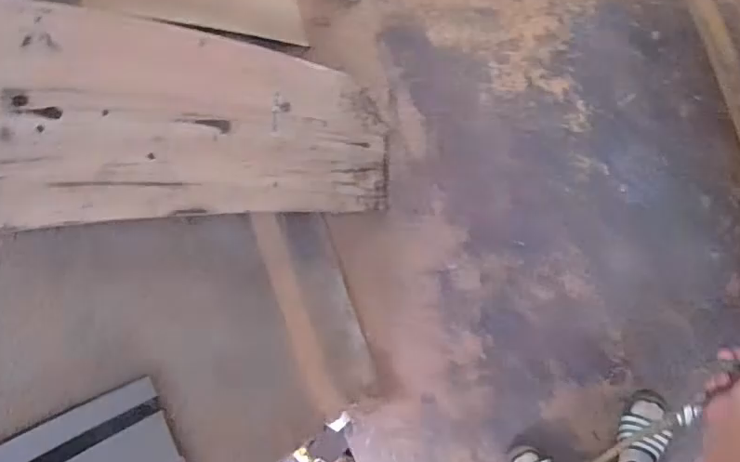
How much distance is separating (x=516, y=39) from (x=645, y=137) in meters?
0.366

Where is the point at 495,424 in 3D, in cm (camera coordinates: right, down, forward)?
(28.4, 44.4, 123.6)

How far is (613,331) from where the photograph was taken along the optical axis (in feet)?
3.784

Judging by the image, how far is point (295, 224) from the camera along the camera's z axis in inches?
51.02

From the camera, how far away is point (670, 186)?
110.5 centimetres

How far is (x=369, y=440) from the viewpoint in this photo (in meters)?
1.378

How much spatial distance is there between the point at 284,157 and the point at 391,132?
0.384 m

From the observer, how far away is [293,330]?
1.151 meters

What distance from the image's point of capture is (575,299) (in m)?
1.191

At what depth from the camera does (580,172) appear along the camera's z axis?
1.185 meters

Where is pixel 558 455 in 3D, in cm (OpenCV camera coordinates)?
(42.2, 50.7, 117.2)

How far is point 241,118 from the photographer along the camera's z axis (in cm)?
95.2

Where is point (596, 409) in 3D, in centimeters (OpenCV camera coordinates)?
(49.9, 38.9, 114.7)

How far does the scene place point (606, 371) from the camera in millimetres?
1147
